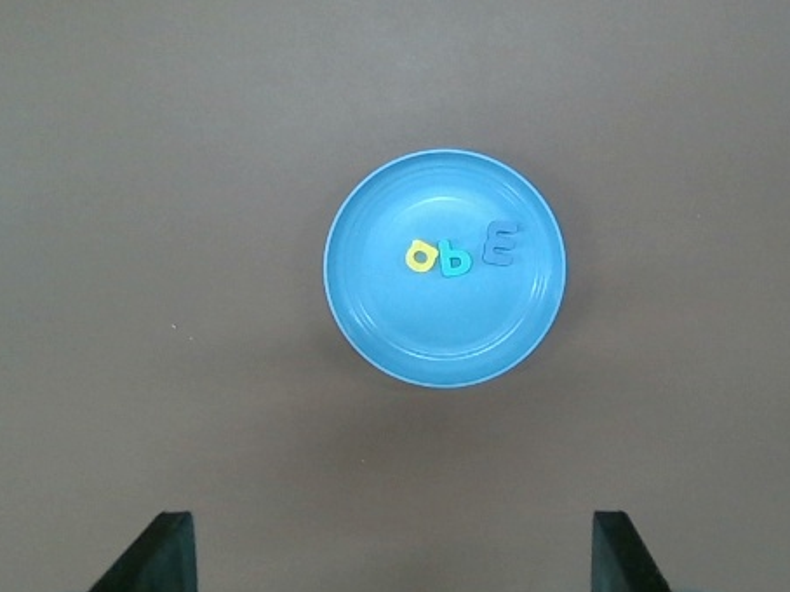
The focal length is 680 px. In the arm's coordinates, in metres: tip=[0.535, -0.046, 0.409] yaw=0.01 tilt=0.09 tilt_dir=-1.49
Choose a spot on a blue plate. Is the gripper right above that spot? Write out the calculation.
Blue plate: at (442, 248)
Spot straight below the gripper: (423, 258)
Offset right in the image ≈ 0.016 m
Offset up in the image ≈ 0.009 m
Image right, in the arm's axes = (cos(yaw), sin(yaw)) = (cos(0.01), sin(0.01)) = (1.000, 0.010)
Image up, in the arm's axes = (-sin(yaw), cos(yaw)) = (-0.010, 1.000)
Move = offset right × image right + offset up × image up = 0.016 × (1.000, 0.010) + 0.009 × (-0.010, 1.000) = (0.016, 0.009) m
Goal = tip + move = (0.535, -0.046) + (0.016, 0.009) = (0.551, -0.037) m
Length of the move = √(0.016² + 0.009²) = 0.018 m
Lined up (within 0.02 m)? 0.018 < 0.02, so yes
